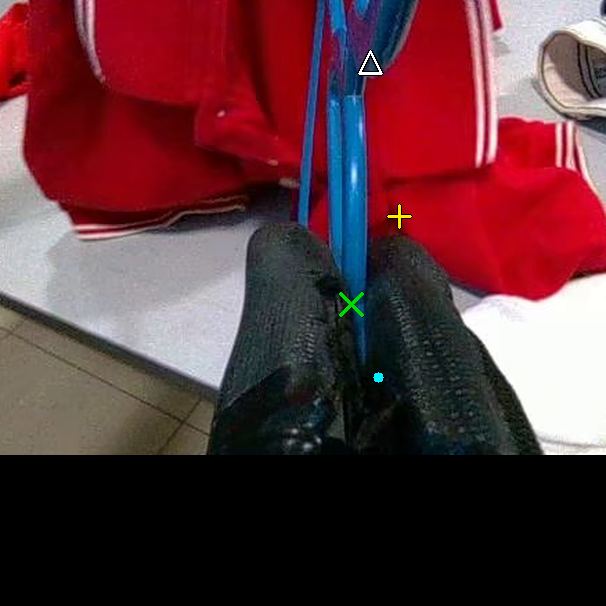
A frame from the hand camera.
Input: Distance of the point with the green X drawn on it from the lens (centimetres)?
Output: It's roughly 8 cm from the lens.
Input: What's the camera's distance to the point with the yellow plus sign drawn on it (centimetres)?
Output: Maybe 27 cm.
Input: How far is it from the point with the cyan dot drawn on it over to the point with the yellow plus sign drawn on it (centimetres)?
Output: They're about 21 cm apart.
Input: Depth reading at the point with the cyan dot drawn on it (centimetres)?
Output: The camera is 7 cm from the point with the cyan dot drawn on it.
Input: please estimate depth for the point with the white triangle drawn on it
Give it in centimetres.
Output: Looks like 7 cm.
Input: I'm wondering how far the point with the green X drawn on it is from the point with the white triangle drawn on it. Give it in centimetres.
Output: ~3 cm
